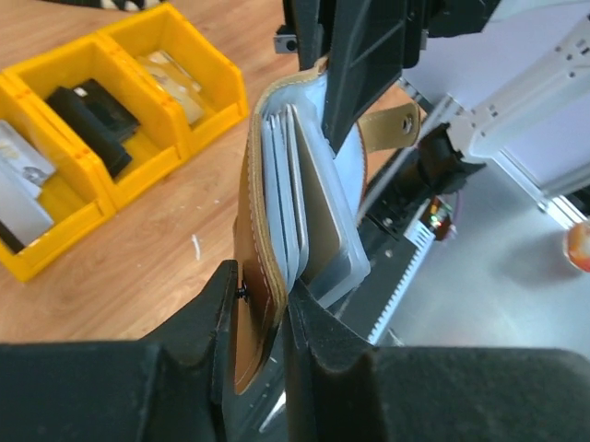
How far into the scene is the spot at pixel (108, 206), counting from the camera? The camera is 42.2 centimetres from the spot at pixel (108, 206).
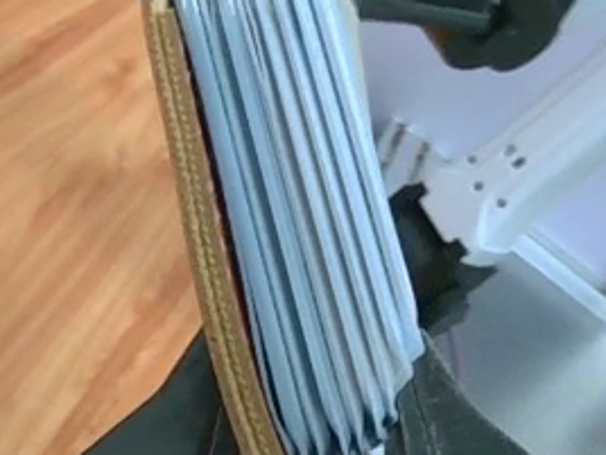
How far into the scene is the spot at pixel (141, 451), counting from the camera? The camera is 9.4 centimetres from the spot at pixel (141, 451).
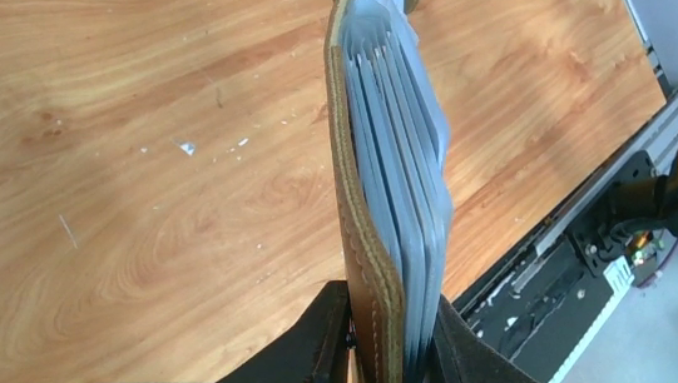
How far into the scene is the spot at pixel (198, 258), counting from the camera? The camera is 38.4 centimetres from the spot at pixel (198, 258).
